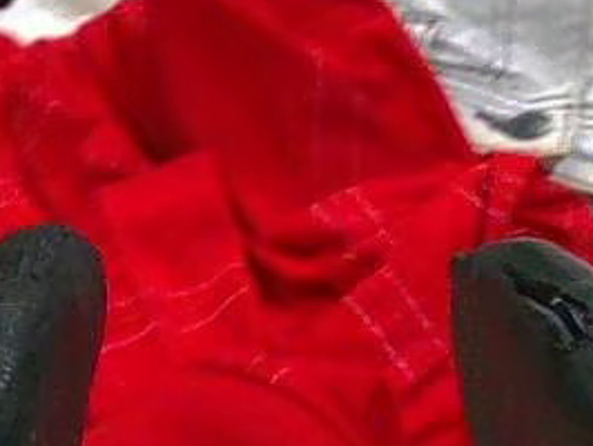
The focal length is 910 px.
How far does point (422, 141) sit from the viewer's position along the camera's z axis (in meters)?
0.340

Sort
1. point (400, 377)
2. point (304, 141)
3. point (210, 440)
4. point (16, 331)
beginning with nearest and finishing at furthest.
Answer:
point (16, 331) → point (210, 440) → point (400, 377) → point (304, 141)

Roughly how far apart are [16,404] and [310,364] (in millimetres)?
151

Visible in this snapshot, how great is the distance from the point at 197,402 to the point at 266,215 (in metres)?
0.128

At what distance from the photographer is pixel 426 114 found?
34.4cm

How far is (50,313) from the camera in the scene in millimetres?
78

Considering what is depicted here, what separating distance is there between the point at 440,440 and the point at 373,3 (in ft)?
0.587

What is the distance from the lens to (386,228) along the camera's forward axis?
29.7cm

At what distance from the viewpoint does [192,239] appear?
0.307 meters

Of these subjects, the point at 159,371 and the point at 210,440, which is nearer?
the point at 210,440

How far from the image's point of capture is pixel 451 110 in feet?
1.138

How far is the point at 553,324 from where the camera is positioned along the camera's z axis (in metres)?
0.079

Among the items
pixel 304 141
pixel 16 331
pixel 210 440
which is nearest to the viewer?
pixel 16 331

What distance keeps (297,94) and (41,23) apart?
0.294m

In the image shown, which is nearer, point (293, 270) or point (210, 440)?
point (210, 440)

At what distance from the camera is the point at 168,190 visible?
0.318m

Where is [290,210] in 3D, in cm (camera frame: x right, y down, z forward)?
(-0.3, -0.4, 32.3)

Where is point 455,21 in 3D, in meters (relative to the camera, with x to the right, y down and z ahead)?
(0.064, -0.081, 0.378)

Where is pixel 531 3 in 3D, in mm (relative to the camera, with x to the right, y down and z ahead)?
(95, -90, 385)

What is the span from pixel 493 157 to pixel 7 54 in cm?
29.8

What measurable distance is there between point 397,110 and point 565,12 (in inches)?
3.65

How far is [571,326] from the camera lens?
0.255 ft
